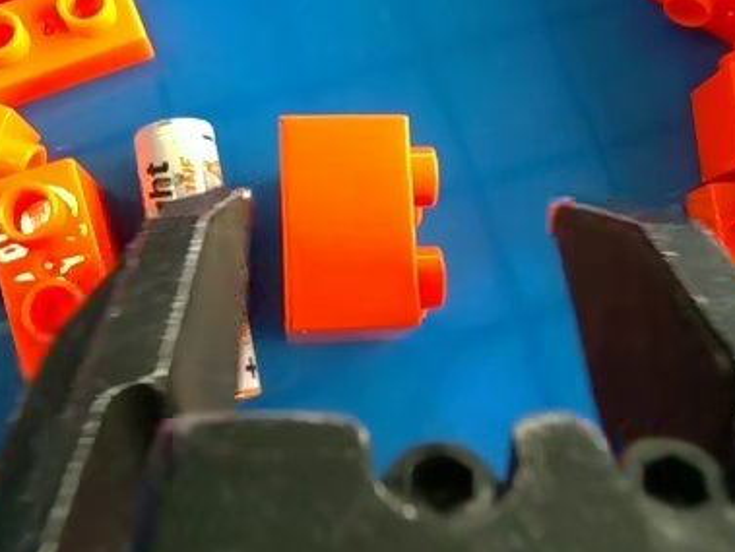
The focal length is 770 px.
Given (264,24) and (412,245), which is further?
(264,24)

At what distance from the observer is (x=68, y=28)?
124mm

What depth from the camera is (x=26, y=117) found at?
129 mm

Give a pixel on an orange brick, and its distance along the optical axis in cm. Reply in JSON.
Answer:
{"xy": [350, 221], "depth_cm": 10.4}

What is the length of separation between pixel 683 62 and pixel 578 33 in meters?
0.02

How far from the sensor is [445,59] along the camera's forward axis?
140 millimetres

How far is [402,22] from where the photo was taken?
0.461 feet

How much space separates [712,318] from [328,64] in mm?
86

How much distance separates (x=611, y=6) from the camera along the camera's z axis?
0.14 meters

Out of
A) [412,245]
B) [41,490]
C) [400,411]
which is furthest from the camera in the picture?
[400,411]

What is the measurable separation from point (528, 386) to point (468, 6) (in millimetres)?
71

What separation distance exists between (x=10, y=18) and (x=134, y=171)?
0.03 meters

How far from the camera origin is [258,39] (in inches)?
5.39

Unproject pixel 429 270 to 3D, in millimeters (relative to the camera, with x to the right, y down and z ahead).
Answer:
(9, -1, 108)

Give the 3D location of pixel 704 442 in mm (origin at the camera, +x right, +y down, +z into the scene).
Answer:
(32, 16, 76)

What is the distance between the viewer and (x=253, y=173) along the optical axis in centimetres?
13.2

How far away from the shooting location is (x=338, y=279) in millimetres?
103
